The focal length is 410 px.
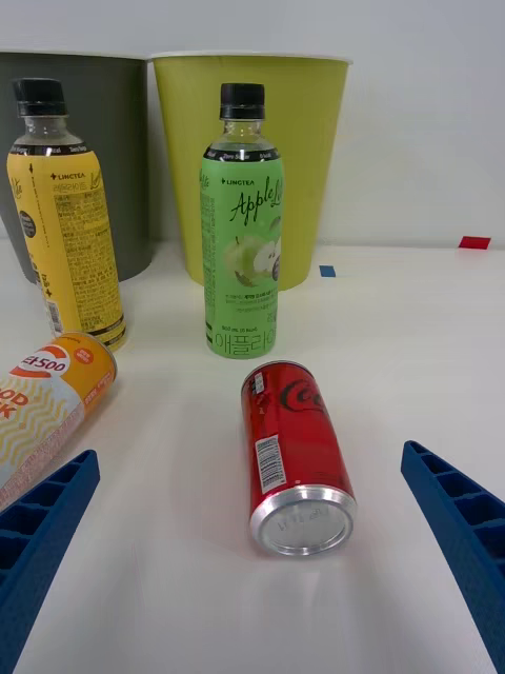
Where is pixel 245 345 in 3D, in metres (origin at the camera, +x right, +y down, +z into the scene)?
(-0.005, 0.007, 0.351)

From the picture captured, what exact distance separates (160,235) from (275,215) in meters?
0.345

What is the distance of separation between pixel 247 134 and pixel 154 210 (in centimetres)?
34.0

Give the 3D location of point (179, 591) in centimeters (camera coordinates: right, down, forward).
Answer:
(-3.4, 12.1, 19.5)

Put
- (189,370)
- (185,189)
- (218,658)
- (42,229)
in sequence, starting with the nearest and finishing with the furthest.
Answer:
1. (218,658)
2. (42,229)
3. (189,370)
4. (185,189)

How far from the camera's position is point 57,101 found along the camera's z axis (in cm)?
27.2

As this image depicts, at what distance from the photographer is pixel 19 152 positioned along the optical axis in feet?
0.892

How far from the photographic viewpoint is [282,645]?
0.580ft

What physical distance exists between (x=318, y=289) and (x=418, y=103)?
0.272m

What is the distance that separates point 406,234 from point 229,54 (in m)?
0.382

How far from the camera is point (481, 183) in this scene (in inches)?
22.45

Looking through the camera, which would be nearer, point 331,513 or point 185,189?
point 331,513

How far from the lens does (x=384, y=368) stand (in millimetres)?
355

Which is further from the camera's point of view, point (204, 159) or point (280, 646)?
point (204, 159)

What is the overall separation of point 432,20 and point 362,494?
0.528m

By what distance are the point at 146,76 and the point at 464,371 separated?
42.6 centimetres

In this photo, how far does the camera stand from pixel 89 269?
31.8cm

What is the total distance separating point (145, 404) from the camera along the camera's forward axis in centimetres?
30.7

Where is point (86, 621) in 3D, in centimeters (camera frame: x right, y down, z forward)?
(-7.4, 12.7, 18.3)

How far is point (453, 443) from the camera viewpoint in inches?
11.03

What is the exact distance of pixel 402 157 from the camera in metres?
0.551

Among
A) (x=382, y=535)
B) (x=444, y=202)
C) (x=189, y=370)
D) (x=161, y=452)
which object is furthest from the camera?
(x=444, y=202)

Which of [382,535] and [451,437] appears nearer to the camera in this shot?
[382,535]
